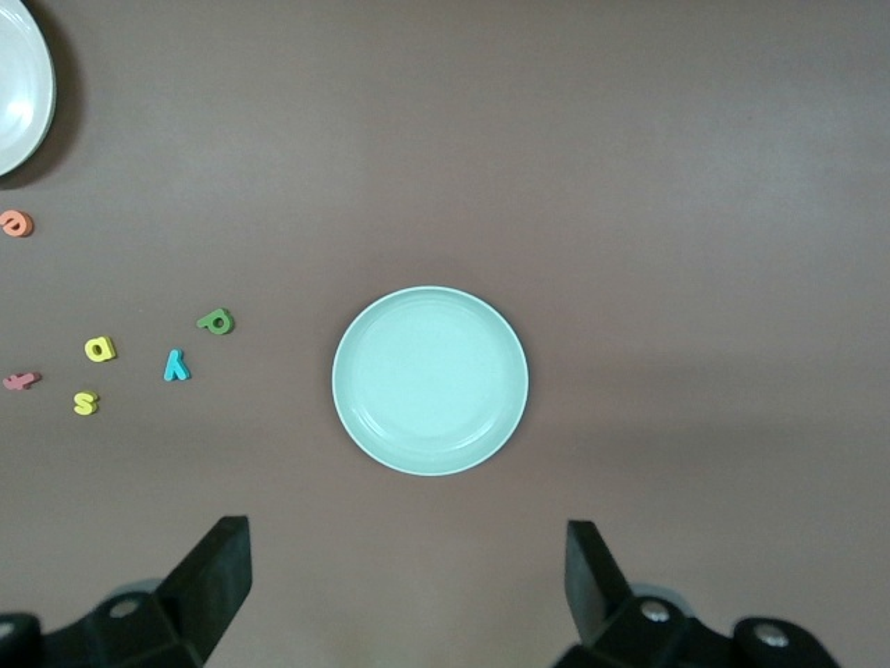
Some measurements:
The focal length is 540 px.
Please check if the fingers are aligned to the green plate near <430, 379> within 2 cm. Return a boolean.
false

